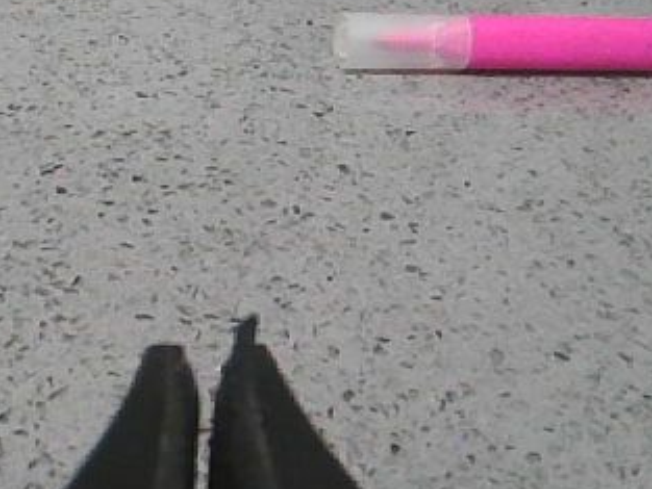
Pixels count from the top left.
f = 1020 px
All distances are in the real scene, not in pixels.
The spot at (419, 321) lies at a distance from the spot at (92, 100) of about 3.8 inches.
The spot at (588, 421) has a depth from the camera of 7.8 inches.
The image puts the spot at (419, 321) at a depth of 8.2 inches.
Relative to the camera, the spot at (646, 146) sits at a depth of 11.0 inches.
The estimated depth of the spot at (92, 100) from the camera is 9.7 inches.
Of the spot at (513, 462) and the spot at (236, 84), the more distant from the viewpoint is the spot at (236, 84).
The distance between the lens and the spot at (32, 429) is 6.7 inches.
